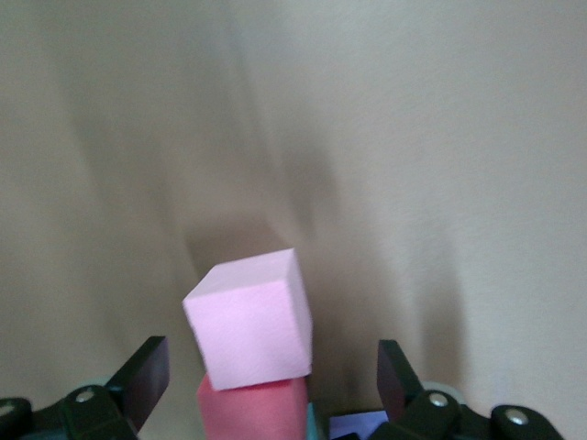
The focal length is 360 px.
(1) gripper pushed 51 mm where it points... still short of the pink block @ (249, 321)? (yes/no)
Solution: no
(2) Give me the in-plane correction for aiming the gripper at the pink block @ (249, 321). In mm, please. Leave out the unit. Use signs: + is right and up.
Solution: -15, 6
